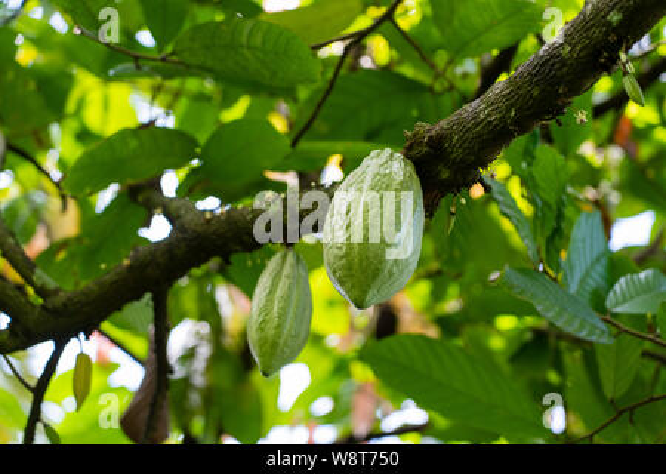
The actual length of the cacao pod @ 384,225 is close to 0.5 ft.
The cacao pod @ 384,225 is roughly 0.3 ft across.
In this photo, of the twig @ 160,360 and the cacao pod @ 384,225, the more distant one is the twig.
